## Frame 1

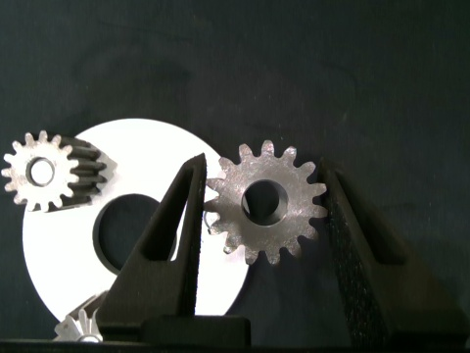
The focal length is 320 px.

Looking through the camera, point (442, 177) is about 19 cm away.
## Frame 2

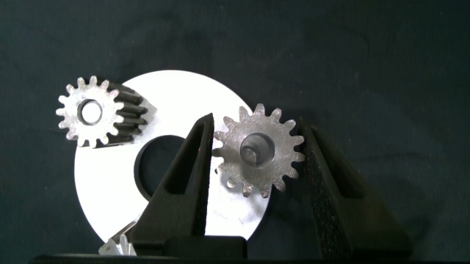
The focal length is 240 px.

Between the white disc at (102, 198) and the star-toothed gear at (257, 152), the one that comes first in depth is the star-toothed gear.
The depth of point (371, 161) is 16 cm.
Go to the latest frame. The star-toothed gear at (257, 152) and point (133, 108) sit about 8 cm from each other.
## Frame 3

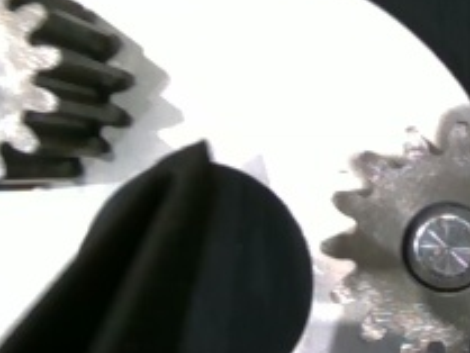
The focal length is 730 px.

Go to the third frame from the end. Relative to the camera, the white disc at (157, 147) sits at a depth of 19 cm.
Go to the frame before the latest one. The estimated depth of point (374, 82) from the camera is 16 cm.
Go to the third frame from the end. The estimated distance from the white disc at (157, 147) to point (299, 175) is 10 cm.
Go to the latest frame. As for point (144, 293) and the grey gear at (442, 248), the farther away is the grey gear at (442, 248).
